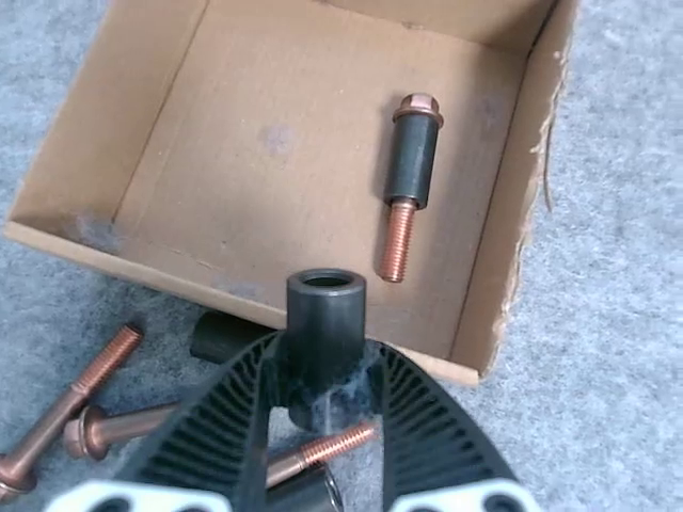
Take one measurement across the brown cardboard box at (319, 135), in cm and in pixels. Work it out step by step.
Actual size ≈ 15.7 cm
Edges: (82, 68), (534, 196)
Apparent size = √((534 − 82)² + (196 − 68)²) = 470 px
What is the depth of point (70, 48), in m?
0.226
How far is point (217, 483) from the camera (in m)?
0.080
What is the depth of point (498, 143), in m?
0.206
